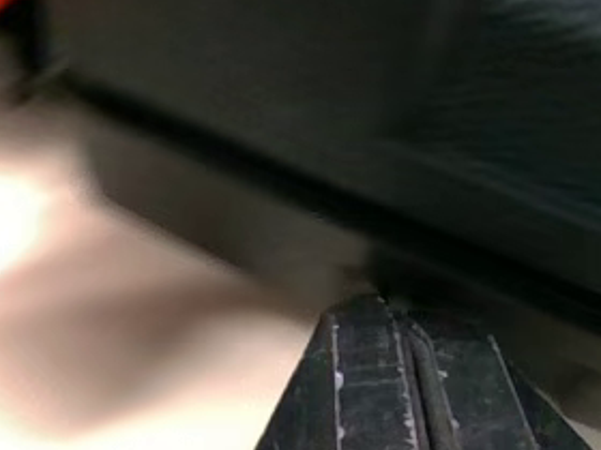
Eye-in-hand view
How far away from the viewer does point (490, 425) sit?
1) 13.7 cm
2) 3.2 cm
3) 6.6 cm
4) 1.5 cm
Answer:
3)
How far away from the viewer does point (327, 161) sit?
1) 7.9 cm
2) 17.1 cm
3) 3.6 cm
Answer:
1)
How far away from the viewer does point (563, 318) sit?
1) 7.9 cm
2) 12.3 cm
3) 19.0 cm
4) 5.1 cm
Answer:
1)
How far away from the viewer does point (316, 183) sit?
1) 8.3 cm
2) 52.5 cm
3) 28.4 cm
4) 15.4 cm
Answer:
1)
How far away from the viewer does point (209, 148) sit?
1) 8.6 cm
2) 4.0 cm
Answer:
1)
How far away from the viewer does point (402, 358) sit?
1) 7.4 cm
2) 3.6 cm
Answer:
1)
